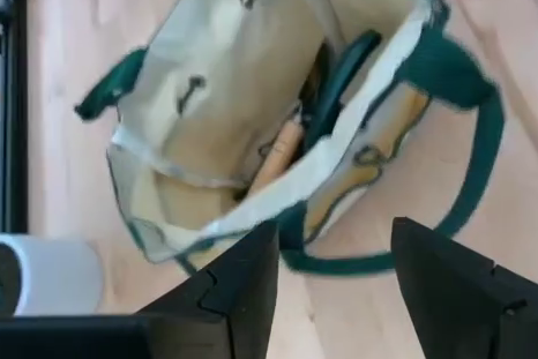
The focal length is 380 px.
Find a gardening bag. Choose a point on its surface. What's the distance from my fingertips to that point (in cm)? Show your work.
Where the fingertips would meet: at (332, 231), depth ≈ 11.0 cm
Gardening bag: at (300, 37), depth ≈ 26.4 cm
Forward = object depth - fingertip depth = 26.4 - 11.0 = 15.4 cm
Right of the fingertips ≈ -0.8 cm
Down from the fingertips ≈ -11.0 cm
Total distance = √(forward² + right² + down²) = √(15.4² + (-0.8)² + (-11.0)²) = 18.9 cm
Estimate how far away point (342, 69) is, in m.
0.255
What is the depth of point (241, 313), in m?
0.065
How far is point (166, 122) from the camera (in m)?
0.220
